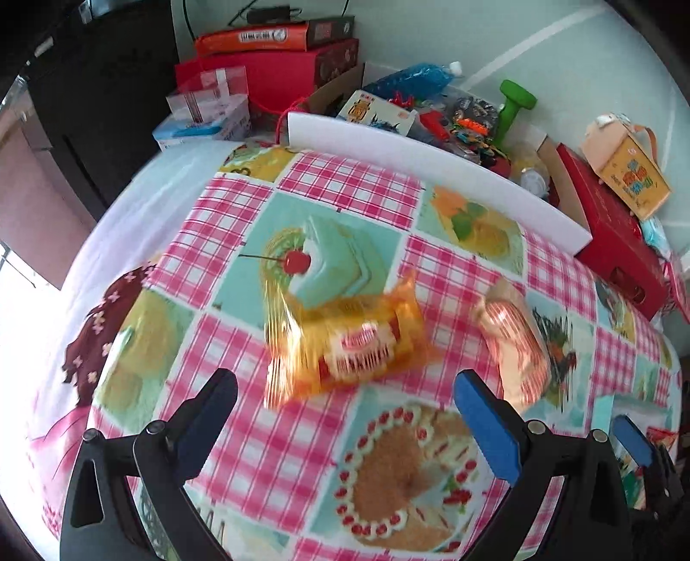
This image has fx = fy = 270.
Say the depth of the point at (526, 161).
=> It's 29.2cm away.
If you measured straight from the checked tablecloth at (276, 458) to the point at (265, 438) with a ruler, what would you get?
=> About 1.5cm, straight-line.
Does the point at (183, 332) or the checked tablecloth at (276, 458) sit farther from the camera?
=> It would be the point at (183, 332).
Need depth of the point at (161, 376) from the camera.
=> The point at (161, 376) sits about 15.4cm away.
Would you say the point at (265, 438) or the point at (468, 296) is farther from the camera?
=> The point at (468, 296), by depth.
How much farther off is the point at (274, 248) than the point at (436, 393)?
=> I'd say 2.8cm.
